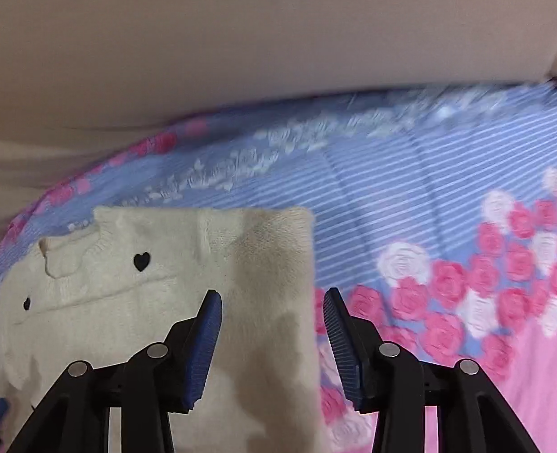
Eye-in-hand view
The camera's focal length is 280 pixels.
What is the distance between the camera and point 391,312? Round it. Spell it out. Answer: Eighteen centimetres
What is the distance between the camera and point 304,333? Round it. Spell it out. Answer: Sixteen centimetres
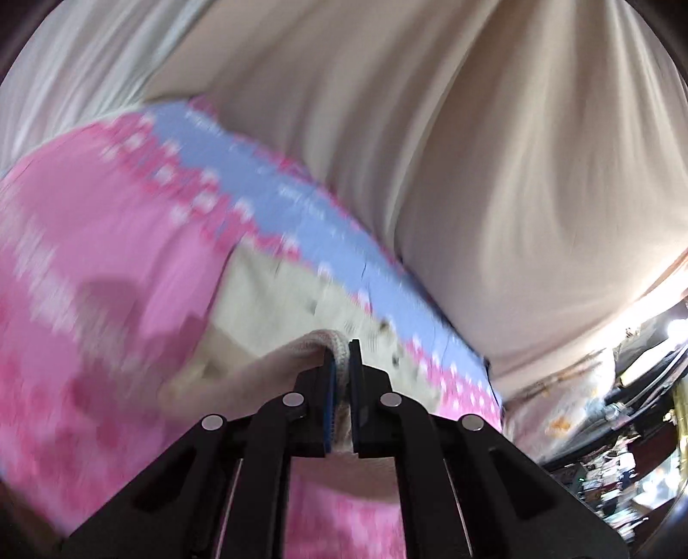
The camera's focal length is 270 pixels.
What is the distance between the camera and point 428,422? Round it. Spell it out. Answer: Seven centimetres
What is the distance between the camera and point 508,288? Round it. Spell it out. Answer: Fifty-eight centimetres
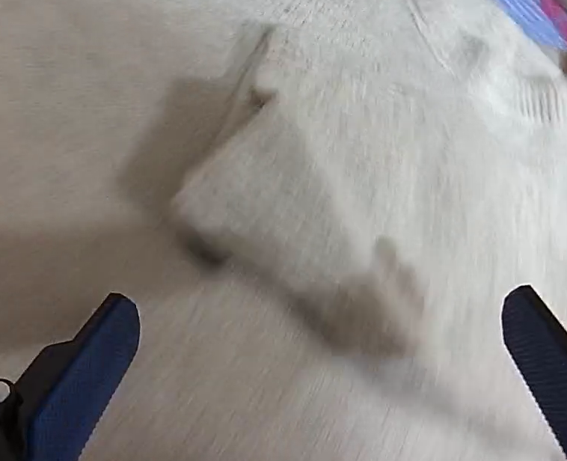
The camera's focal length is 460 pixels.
What is the distance between the camera and point 164,117? Round it. Spell it out. Answer: Sixteen centimetres
What is the distance between the camera and point 126,155? Round it. Spell it out. Answer: Fifteen centimetres
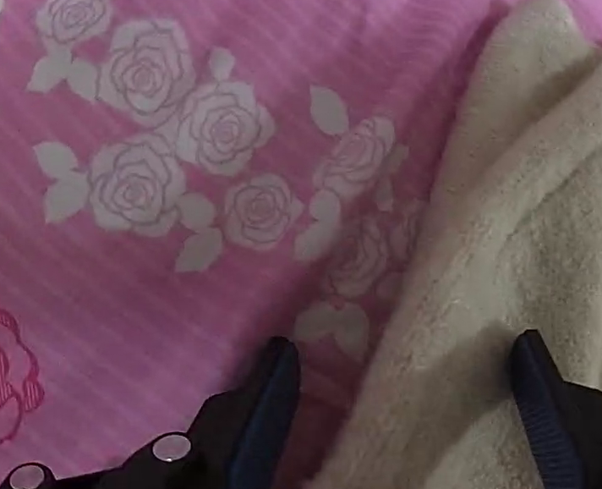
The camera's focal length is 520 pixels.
What is the distance between the camera and point 24,370? Round it. Spell it out. Answer: Ten centimetres
What is the distance between the camera and point 445,427? Round it. Spell it out. Answer: Eleven centimetres
